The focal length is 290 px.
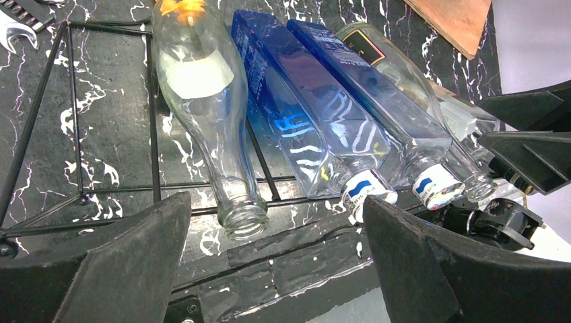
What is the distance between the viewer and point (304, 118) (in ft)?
0.754

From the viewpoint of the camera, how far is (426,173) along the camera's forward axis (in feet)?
0.756

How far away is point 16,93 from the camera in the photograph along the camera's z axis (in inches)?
12.19

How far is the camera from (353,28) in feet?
1.372

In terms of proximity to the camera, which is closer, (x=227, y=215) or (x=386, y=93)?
(x=227, y=215)

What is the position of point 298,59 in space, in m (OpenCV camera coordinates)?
(0.018, -0.103, 0.287)

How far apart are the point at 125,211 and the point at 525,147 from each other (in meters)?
0.446

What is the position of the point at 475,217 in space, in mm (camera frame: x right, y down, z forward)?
(355, 96, 525)

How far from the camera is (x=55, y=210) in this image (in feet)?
1.062

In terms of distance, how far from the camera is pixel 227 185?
0.625ft

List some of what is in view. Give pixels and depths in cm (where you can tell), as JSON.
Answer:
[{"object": "wrench", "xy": [17, 30], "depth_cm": 30.6}, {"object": "clear bottle", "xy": [202, 101]}]

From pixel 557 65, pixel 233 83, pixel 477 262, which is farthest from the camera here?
pixel 557 65

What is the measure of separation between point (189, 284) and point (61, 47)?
0.330m

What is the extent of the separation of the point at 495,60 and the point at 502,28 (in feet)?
0.267

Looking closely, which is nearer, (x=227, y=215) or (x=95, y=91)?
(x=227, y=215)

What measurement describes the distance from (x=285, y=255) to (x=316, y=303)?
100mm

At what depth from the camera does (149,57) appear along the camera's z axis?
364mm

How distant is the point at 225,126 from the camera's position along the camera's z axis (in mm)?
222
